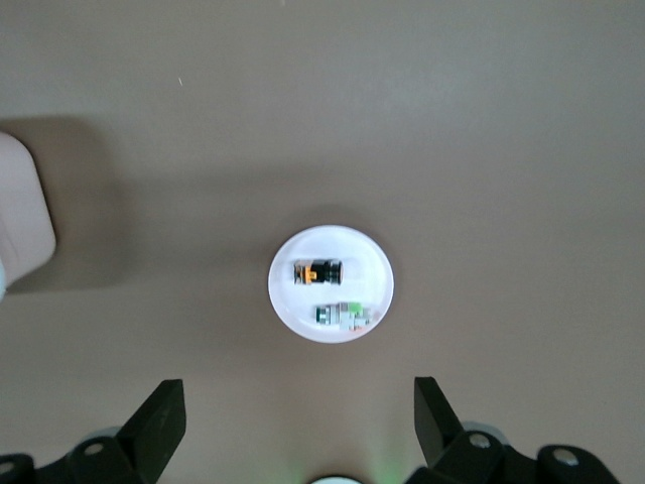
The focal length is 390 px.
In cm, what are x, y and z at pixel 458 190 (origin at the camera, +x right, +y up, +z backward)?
(18.7, 7.5, -54.5)

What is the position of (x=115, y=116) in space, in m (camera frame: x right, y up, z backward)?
(-0.288, 0.175, -0.532)

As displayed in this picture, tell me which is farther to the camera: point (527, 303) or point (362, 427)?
point (362, 427)

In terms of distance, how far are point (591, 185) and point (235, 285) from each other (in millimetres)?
531

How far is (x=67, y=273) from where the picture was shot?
0.601 metres

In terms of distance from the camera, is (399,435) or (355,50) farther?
(399,435)

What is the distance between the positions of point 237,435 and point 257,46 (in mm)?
619

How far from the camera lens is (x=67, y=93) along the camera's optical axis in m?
0.525

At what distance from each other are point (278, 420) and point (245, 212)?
366 millimetres

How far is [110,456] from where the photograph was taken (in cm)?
10.0

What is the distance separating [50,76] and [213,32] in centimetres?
23.1

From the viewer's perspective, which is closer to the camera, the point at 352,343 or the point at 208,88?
the point at 208,88

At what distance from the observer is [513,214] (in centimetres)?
55.1

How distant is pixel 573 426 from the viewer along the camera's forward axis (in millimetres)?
649

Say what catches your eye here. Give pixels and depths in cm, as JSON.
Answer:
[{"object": "switch", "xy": [317, 271], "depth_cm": 55.2}]

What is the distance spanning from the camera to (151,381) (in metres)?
0.653

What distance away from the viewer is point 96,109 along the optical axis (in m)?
0.530

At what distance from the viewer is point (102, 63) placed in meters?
0.513
